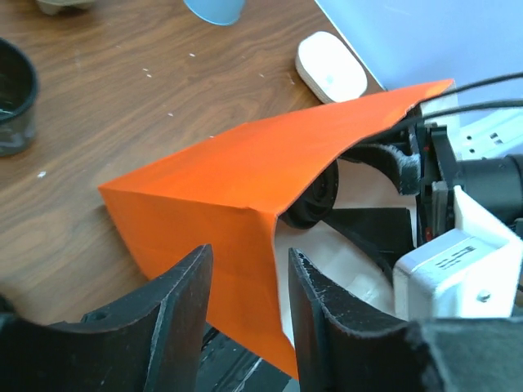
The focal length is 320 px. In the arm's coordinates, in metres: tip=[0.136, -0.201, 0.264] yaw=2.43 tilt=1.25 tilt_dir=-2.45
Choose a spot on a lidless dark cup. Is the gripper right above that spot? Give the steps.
Lidless dark cup: at (19, 79)
Spot straight below the gripper: (155, 292)
Offset right in the picture ≈ -0.157 m
Offset up in the picture ≈ 0.183 m
Picture right, in the arm's axes = (cos(yaw), sin(yaw)) = (cos(2.43), sin(2.43)) = (-0.757, 0.653)
Picture up, in the arm's axes = (-sin(yaw), cos(yaw)) = (-0.653, -0.757)
Move = offset right × picture right + offset up × picture up = -0.157 × (-0.757, 0.653) + 0.183 × (-0.653, -0.757) = (-0.001, -0.241) m
Goal = tip + move = (0.136, -0.201) + (-0.001, -0.241) = (0.135, -0.442) m
Distance to move = √((-0.001)² + (-0.241)²) = 0.241 m
Lined up (within 0.02 m)? 0.241 ≥ 0.02, so no
